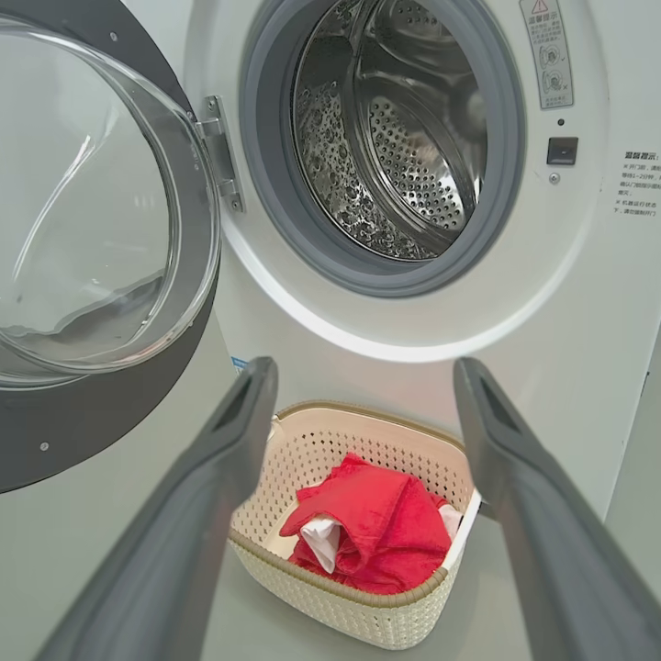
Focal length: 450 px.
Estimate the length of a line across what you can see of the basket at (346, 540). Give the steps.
Physical span: about 23.7 cm
Edge pixels: (315, 618), (396, 419)
Span in pixels = sqrt((396 - 315)^2 + (618 - 419)^2) = 215 px
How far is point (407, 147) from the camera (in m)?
0.610
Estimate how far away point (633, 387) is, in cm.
39.8
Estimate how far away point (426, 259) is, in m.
0.505
